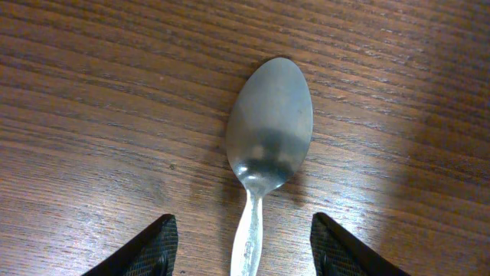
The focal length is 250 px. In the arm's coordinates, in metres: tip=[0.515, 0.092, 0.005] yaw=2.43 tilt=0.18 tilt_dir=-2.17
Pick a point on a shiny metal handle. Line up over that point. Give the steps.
Shiny metal handle: pixel (247, 244)
Spot straight below the gripper: (243, 226)
Error right in the image ~ 0.002 m
Error up in the image ~ -0.008 m
Image right, in the arm's axes = (cos(yaw), sin(yaw)) = (cos(2.43), sin(2.43)) = (-0.757, 0.653)
Image up, in the arm's axes = (-sin(yaw), cos(yaw)) = (-0.653, -0.757)
Move = error right * image right + error up * image up = 0.002 * (-0.757, 0.653) + (-0.008) * (-0.653, -0.757) = (0.004, 0.007) m
Goal = tip + move = (0.515, 0.092) + (0.004, 0.007) = (0.519, 0.099) m
Distance to move = sqrt(0.004**2 + 0.007**2) = 0.008 m
Lined up before the move (within 0.02 m)? 0.008 < 0.02, so yes
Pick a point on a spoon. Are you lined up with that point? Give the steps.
Spoon: pixel (269, 129)
Spot straight below the gripper: (243, 226)
Error right in the image ~ 0.009 m
Error up in the image ~ 0.039 m
Image right, in the arm's axes = (cos(yaw), sin(yaw)) = (cos(2.43), sin(2.43)) = (-0.757, 0.653)
Image up, in the arm's axes = (-sin(yaw), cos(yaw)) = (-0.653, -0.757)
Move = error right * image right + error up * image up = 0.009 * (-0.757, 0.653) + 0.039 * (-0.653, -0.757) = (-0.032, -0.024) m
Goal = tip + move = (0.515, 0.092) + (-0.032, -0.024) = (0.483, 0.068) m
Distance to move = sqrt((-0.032)**2 + (-0.024)**2) = 0.040 m
Lined up (within 0.02 m)? 0.040 >= 0.02, so no
